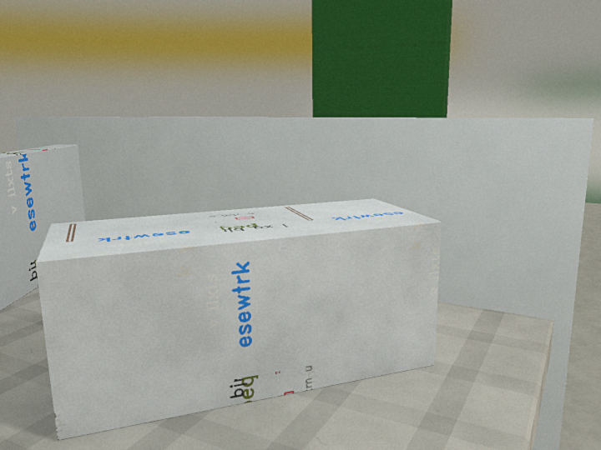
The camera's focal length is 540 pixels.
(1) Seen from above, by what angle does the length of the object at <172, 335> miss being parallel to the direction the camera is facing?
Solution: 70°.
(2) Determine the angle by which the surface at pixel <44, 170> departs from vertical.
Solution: 0°.
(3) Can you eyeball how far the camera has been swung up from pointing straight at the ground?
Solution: 77°.
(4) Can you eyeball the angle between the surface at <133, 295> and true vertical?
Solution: 0°.
